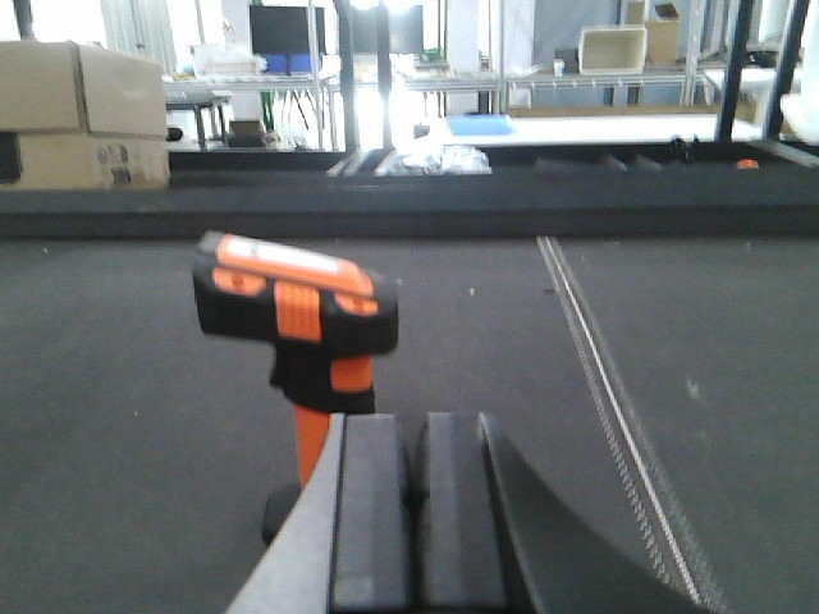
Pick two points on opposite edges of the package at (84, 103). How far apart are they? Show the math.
True span ≈ 20.8 cm
Opposite edges: (84, 46), (84, 187)
Span in pixels = 187 − 46 = 141 px
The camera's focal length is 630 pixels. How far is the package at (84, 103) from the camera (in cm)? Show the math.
Distance from the camera = focal length × true span / span in pixels = 630 × 20.8 / 141 = 92.9 cm
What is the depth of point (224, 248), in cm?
30.9
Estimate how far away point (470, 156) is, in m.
1.662
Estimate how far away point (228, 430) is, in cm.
48.8
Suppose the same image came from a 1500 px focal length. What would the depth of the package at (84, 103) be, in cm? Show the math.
Distance from the camera = focal length × true span / span in pixels = 1500 × 20.8 / 141 = 221.3 cm
